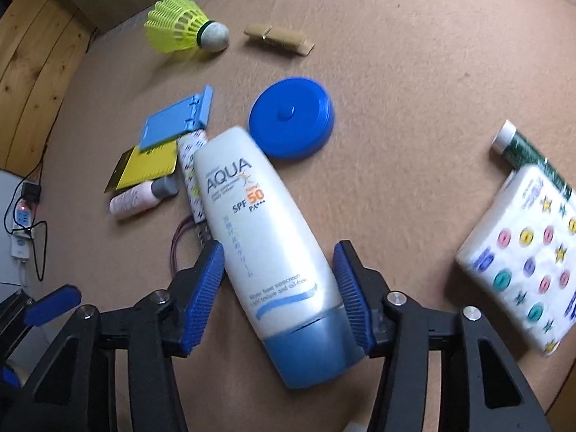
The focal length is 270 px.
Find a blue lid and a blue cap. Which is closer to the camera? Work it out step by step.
Blue lid: at (291, 117), depth ≈ 14.4 cm
Blue cap: at (308, 356), depth ≈ 9.2 cm
Depths: 9.2 < 14.4
Closer: blue cap
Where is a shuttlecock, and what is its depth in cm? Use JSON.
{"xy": [177, 24], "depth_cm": 19.2}
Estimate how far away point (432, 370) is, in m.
0.088
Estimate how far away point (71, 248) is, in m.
0.260
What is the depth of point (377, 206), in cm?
12.5
